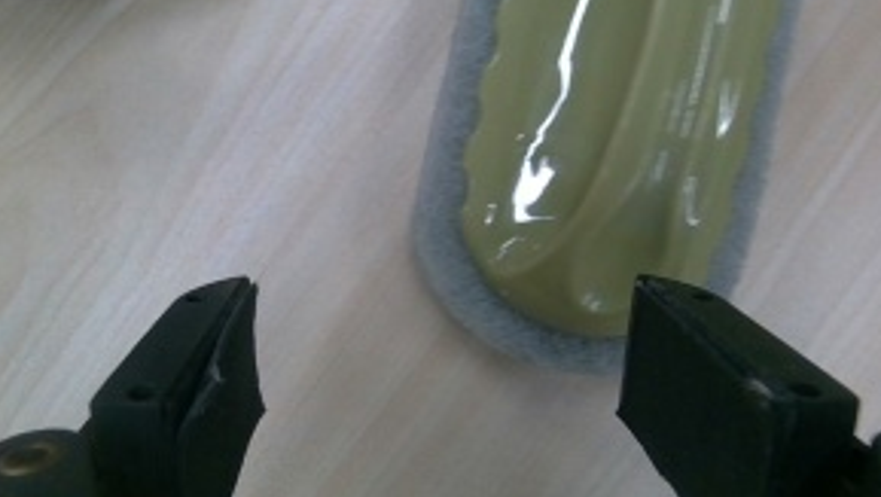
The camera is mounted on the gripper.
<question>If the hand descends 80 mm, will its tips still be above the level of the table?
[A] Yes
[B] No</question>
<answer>B</answer>
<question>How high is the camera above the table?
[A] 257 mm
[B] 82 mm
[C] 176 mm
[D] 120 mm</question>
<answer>C</answer>
